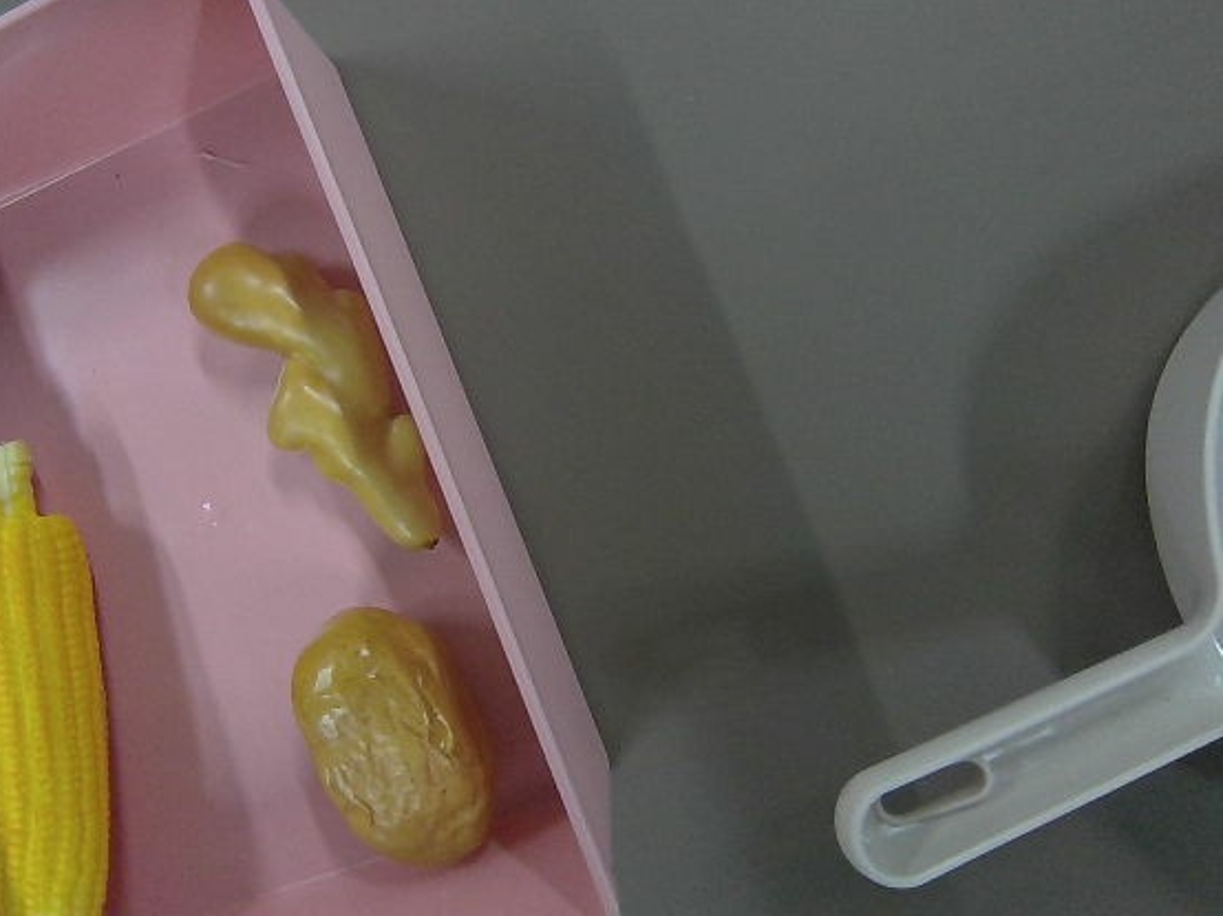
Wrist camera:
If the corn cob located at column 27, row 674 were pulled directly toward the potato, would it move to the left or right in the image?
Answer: Right
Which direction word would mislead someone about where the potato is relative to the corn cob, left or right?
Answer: Left
